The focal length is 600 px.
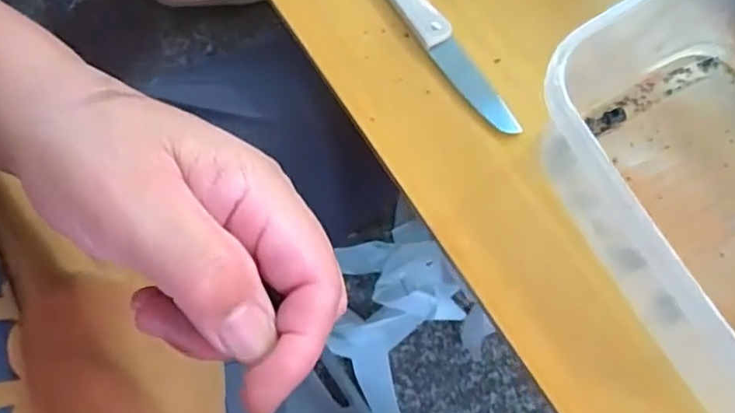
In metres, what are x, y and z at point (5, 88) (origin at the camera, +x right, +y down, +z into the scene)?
(-0.120, -0.039, 0.199)

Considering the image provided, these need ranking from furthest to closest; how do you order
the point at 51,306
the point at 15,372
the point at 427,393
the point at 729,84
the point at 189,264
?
the point at 427,393 > the point at 729,84 > the point at 51,306 > the point at 15,372 > the point at 189,264

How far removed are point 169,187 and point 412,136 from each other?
0.200 meters

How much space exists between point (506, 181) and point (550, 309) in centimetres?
7.2

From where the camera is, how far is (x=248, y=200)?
0.571ft

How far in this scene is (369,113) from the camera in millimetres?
351

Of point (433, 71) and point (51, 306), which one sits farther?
point (433, 71)

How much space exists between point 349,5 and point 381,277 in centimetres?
47.2

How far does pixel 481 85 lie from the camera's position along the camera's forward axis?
34.8 cm

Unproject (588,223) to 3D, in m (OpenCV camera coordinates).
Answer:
(0.119, 0.009, 0.324)

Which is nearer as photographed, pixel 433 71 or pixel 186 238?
pixel 186 238

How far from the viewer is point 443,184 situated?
33.9cm

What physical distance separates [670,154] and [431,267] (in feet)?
1.676

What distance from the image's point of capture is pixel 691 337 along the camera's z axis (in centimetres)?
30.4

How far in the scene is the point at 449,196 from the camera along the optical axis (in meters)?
0.337

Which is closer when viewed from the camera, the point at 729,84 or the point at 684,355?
the point at 684,355

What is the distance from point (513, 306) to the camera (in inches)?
12.59

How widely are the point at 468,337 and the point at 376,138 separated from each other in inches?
20.47

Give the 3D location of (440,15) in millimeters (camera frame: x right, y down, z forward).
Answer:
(45, -116, 361)

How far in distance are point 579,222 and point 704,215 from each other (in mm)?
66

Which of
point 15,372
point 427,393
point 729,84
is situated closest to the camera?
point 15,372

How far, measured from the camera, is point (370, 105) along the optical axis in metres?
0.354

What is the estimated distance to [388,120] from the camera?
13.76 inches
